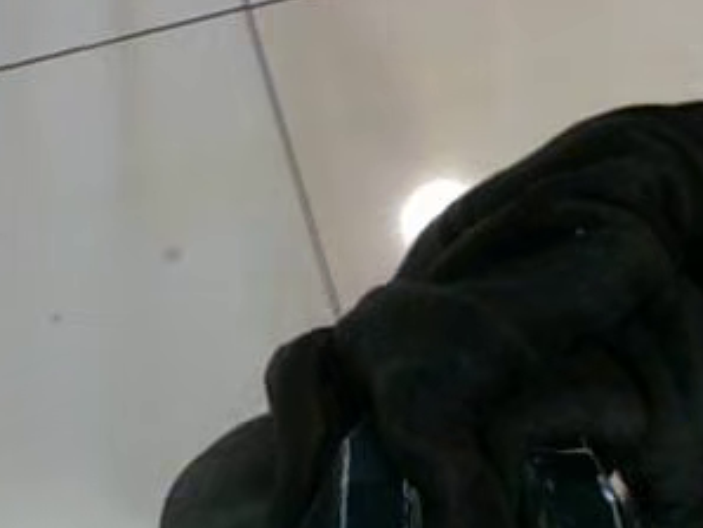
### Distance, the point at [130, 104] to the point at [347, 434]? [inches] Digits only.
27

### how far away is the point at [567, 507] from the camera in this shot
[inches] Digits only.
3

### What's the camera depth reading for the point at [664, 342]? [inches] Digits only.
4

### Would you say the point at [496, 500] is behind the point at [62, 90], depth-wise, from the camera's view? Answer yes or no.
No.

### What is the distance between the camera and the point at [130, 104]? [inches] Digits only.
29

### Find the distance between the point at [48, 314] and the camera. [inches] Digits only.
28

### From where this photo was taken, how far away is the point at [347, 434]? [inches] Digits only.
4

